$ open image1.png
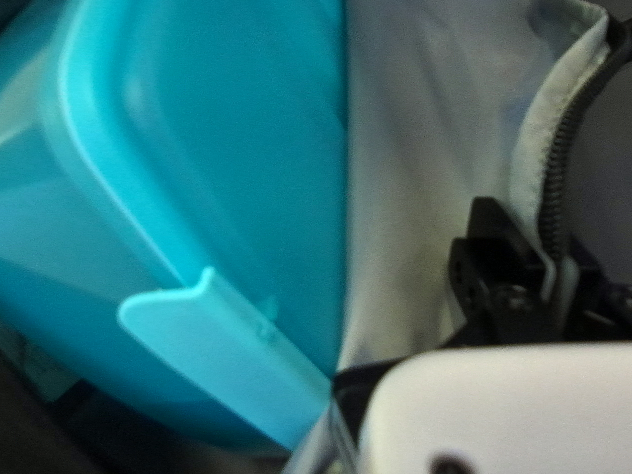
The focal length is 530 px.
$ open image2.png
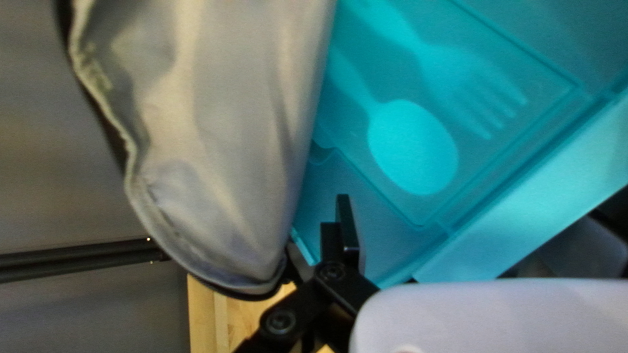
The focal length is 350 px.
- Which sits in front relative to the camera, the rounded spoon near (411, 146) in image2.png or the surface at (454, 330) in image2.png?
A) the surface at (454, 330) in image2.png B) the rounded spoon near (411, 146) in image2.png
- A) the surface at (454, 330) in image2.png
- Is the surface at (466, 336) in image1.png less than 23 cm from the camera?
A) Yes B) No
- A) Yes
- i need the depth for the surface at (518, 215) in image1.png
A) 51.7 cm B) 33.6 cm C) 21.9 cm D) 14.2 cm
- D) 14.2 cm
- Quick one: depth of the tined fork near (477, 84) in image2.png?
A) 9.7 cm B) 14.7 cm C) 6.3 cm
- B) 14.7 cm
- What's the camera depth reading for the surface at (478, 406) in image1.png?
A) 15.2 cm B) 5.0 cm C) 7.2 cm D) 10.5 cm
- C) 7.2 cm
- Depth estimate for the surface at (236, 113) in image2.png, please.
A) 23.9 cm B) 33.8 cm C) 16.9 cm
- C) 16.9 cm
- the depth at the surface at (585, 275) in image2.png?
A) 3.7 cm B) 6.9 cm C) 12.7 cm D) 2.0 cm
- C) 12.7 cm
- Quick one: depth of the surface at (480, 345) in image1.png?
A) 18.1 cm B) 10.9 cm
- B) 10.9 cm
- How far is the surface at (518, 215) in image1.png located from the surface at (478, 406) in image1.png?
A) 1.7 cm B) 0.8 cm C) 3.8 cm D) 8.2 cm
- D) 8.2 cm
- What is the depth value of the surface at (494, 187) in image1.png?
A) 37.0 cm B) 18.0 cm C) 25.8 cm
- B) 18.0 cm
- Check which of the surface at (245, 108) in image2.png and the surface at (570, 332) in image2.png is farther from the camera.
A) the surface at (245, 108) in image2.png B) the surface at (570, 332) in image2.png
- A) the surface at (245, 108) in image2.png
